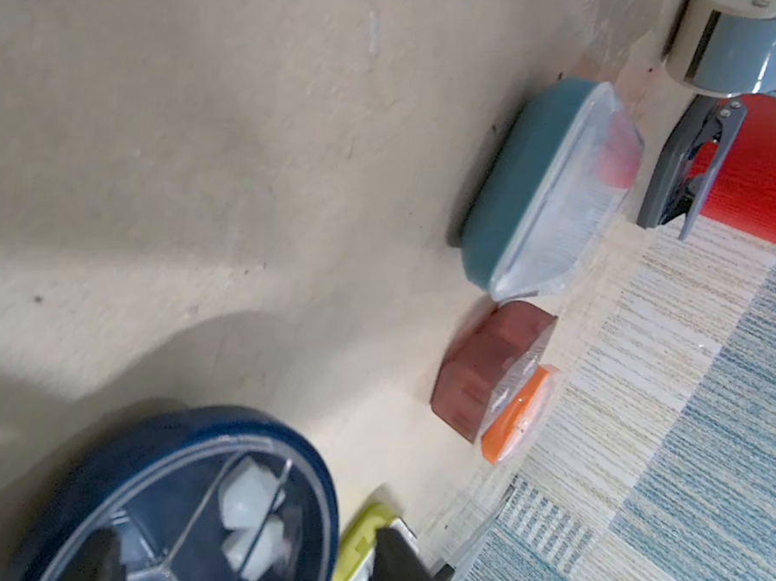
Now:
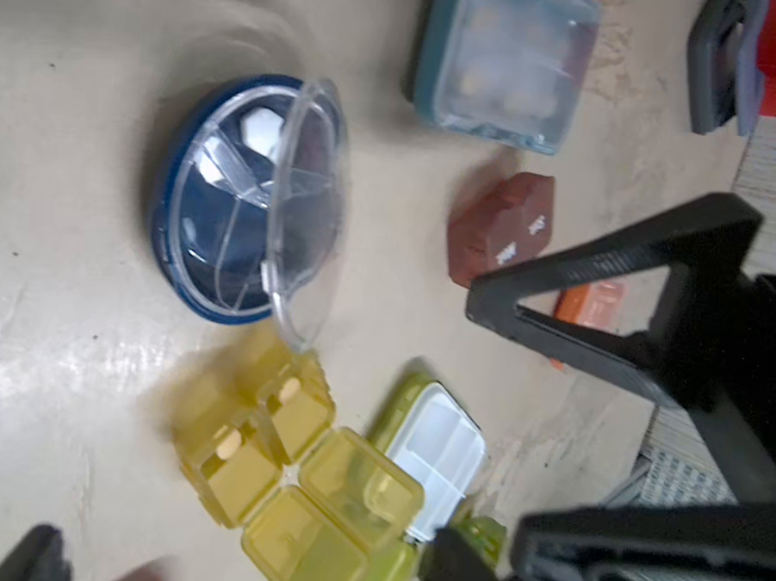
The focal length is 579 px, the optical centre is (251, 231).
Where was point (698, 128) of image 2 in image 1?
[642, 222]
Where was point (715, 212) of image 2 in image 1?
moved
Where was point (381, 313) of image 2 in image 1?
[361, 460]
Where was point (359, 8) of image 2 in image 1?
[441, 153]
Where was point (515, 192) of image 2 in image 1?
[519, 331]
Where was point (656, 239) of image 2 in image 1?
moved
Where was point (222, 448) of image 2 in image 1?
out of view
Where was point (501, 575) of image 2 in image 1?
on the gripper
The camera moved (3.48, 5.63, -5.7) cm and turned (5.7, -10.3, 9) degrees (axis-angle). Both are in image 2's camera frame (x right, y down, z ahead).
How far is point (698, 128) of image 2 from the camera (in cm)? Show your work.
In image 1: (642, 222)
Lens distortion: small
With the camera's turn undone = (642, 222) rotated by (-5.7, 10.3, -9) degrees = (812, 203)
Shift in x = 812 - 698 = 114 px
Pixels from centre = 812 - 251 = 561 px
Depth = (focal length * move right - pixels from centre * move ahead) / shift = (579 * 3.48 - 561 * (-5.7)) / 114 = (2014.92 - (-3197.7)) / 114 = 5212.62 / 114 = 45.7 cm
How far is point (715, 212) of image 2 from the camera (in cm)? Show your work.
In image 1: it moved, so can't triangulate
Estimated depth ~ 17.4 cm
